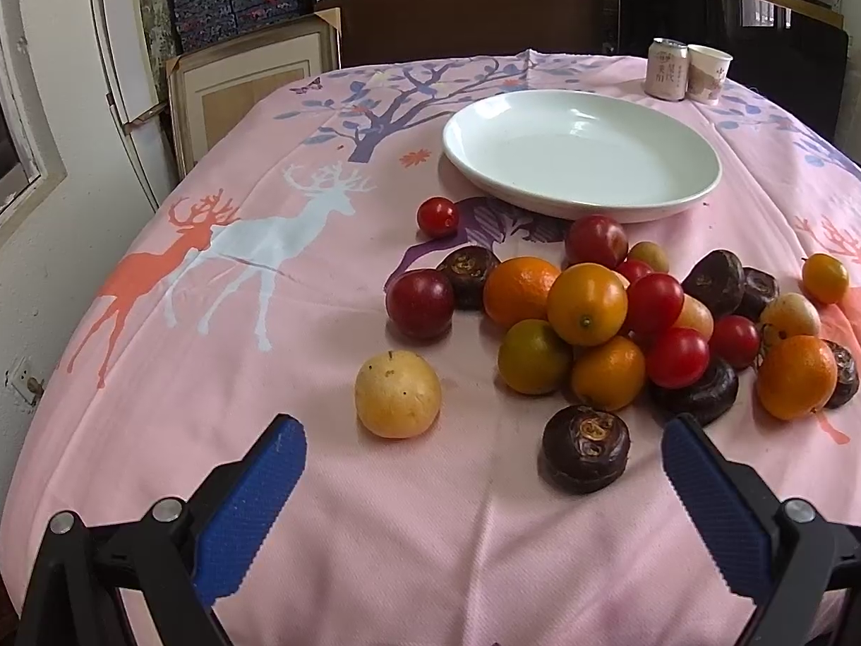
[request] Which fits the blank to make this false, farther from or closer to: 'the paper cup is ___ the camera than the small orange fruit at 588,303'?
a: farther from b: closer to
[reply] b
[request] First claim: the small orange fruit at 588,303 is not nearer the camera than the paper cup. Second claim: the paper cup is not nearer the camera than the small orange fruit at 588,303. Which is mistaken, the second claim or the first claim?
a: the second claim b: the first claim
[reply] b
[request] In pixel coordinates with the origin at the top-left and y increasing downward, which has the larger y value: the dark purple fruit at 584,452 or the small orange fruit at 588,303?
a: the dark purple fruit b: the small orange fruit
[reply] a
[request] Would the paper cup have to move rightward in the picture to reach its centre?
a: no b: yes
[reply] a
